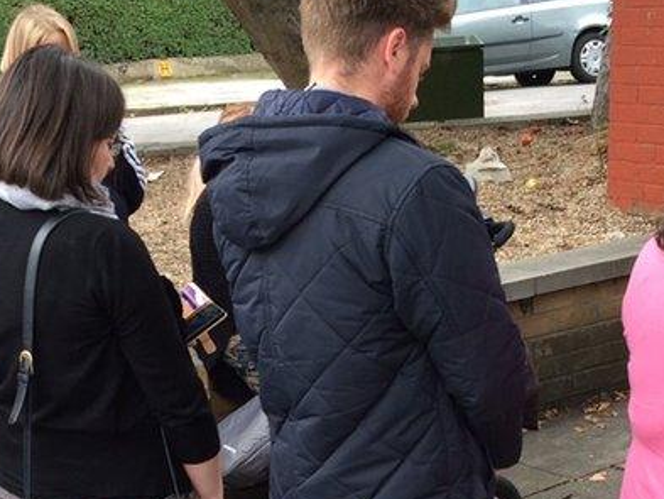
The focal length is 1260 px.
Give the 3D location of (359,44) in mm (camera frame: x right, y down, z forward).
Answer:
(48, -356, 2223)

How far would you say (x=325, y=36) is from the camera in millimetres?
2246

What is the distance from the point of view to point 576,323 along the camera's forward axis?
18.6 ft

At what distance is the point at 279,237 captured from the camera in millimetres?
2210

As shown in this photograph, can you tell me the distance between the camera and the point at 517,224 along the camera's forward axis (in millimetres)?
7810

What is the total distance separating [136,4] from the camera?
2508 cm

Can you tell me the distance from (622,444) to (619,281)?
0.81 m

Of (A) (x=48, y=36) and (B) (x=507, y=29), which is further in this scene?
(B) (x=507, y=29)

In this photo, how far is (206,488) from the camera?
8.29ft

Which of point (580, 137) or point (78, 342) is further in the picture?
point (580, 137)

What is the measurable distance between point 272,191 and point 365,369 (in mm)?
344

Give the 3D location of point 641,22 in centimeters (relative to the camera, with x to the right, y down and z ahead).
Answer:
(182, -133, 741)

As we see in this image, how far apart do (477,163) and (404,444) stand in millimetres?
6986

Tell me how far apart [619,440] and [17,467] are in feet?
11.1

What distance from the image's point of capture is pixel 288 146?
2.18 metres

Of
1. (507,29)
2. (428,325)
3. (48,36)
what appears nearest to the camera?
(428,325)

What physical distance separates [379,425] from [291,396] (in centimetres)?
18

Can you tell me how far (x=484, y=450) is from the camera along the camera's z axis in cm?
227

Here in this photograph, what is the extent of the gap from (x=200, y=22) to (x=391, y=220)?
24.2m

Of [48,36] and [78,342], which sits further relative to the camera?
[48,36]

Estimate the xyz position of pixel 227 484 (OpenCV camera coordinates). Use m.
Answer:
(-0.33, 0.75, 4.00)

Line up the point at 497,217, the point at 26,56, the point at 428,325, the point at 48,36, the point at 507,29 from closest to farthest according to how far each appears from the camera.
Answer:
the point at 428,325, the point at 26,56, the point at 48,36, the point at 497,217, the point at 507,29

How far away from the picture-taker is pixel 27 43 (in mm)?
4027
